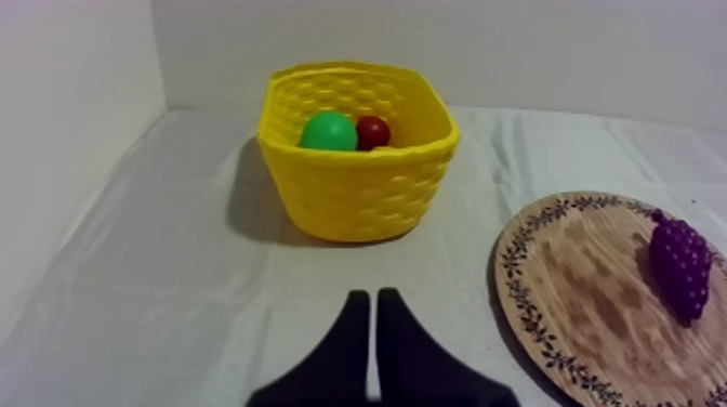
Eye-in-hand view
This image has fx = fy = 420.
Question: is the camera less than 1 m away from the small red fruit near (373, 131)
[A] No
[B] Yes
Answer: B

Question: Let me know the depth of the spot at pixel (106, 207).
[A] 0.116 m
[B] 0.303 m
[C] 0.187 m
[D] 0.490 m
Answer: D

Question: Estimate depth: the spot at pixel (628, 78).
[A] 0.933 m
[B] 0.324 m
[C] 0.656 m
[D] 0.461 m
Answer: C

